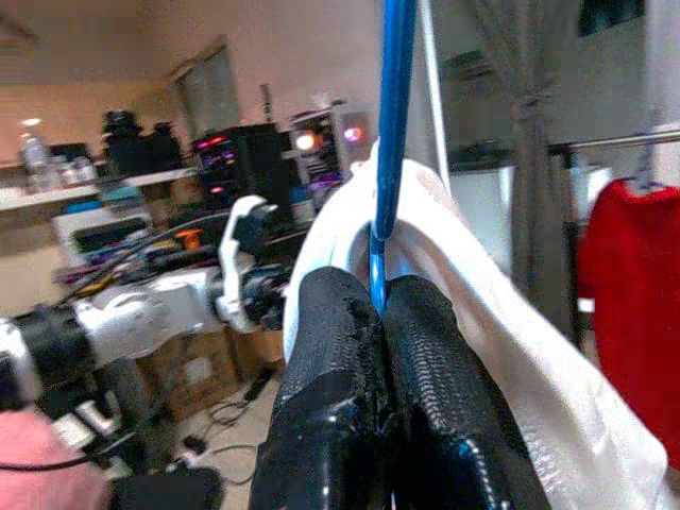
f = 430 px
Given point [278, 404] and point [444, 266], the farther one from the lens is point [444, 266].
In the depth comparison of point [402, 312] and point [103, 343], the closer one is point [402, 312].
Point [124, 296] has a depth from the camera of 14.7 inches.
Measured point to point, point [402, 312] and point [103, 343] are 14.0 inches apart.
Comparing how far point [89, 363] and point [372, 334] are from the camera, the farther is point [89, 363].
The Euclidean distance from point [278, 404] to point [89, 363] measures 14.2 inches.
